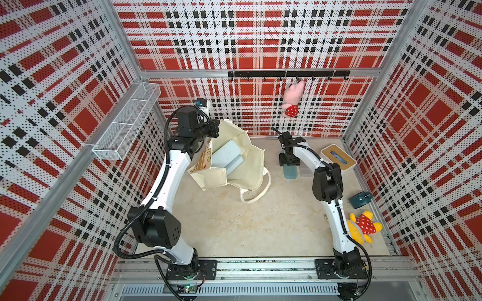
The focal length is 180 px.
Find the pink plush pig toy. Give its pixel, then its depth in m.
(290, 108), 0.997 m
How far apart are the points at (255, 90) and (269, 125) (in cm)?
29.0
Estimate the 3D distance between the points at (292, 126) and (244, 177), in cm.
51.8
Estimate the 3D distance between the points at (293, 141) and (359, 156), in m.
0.58
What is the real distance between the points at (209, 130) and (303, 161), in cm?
39.6
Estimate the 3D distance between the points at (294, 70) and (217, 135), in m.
0.54
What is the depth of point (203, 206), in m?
0.94
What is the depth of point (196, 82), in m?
0.97
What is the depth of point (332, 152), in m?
1.10
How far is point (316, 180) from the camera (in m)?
0.66
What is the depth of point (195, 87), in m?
0.99
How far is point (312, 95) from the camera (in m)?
1.05
